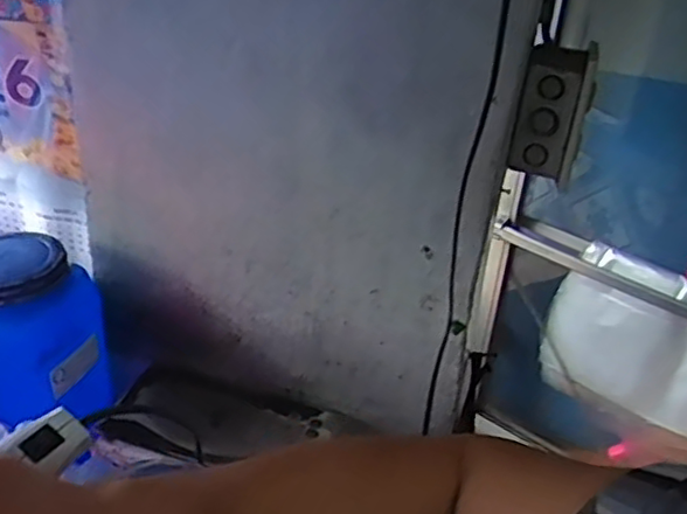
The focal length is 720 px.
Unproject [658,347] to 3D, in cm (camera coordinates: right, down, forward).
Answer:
(71.7, 20.6, 164.2)

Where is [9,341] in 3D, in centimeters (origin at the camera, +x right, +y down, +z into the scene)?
(-33.6, 8.5, 72.5)

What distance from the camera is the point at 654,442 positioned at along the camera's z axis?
1.904 metres

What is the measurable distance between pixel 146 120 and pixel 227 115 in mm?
85

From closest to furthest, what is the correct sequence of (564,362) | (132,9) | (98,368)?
(132,9), (98,368), (564,362)

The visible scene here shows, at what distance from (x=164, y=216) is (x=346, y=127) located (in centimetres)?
23.0

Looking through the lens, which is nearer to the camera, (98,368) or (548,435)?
(98,368)

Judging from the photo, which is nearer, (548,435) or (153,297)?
(153,297)

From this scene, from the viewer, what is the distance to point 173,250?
77.9 centimetres

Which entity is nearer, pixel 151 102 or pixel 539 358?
pixel 151 102

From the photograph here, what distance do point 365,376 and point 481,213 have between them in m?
0.236

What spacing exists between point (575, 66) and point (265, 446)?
19.28 inches

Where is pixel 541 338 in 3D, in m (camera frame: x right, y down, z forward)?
(0.510, 0.209, 1.856)

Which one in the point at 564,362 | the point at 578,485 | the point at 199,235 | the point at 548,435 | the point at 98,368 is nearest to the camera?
the point at 578,485

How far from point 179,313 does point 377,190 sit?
0.299m

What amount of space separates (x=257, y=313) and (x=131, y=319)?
0.167 metres

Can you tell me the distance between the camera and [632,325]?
1656 millimetres

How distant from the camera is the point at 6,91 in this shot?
818mm

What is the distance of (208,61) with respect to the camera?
667 millimetres

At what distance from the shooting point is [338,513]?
1.281ft

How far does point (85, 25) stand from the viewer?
0.669 meters

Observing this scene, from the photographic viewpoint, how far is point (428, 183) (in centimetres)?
64.6

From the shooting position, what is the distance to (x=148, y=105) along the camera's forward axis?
70.1 centimetres
